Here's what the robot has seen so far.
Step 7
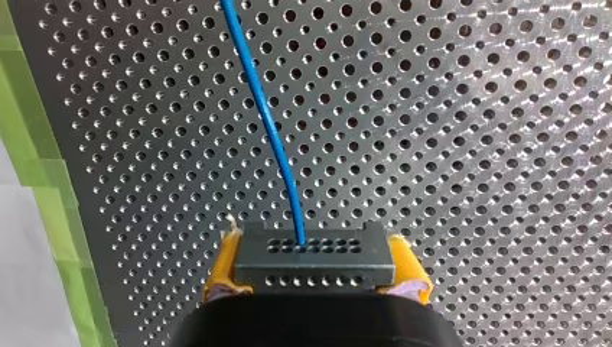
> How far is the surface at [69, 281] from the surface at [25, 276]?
5.3 cm.
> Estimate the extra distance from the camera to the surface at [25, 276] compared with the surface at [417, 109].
12.4 cm.
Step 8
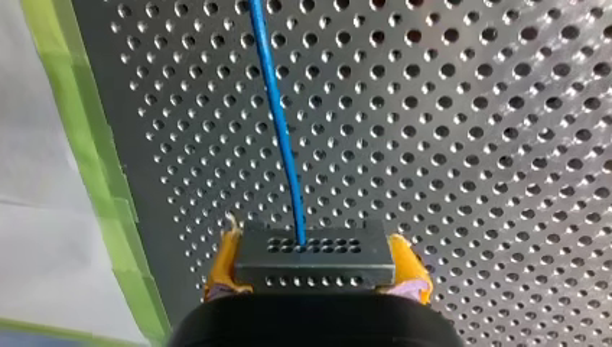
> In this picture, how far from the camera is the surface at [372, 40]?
25.5 cm.
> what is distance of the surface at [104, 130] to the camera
33.7 cm.
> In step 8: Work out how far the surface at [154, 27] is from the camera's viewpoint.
28.0 cm.
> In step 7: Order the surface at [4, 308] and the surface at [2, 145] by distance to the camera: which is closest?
The surface at [2, 145].
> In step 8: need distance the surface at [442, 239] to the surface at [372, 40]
15.6 cm.
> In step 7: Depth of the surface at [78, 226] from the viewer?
41.0 cm.
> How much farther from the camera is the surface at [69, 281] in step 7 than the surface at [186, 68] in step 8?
15.1 cm.
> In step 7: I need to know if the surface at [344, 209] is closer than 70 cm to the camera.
Yes.
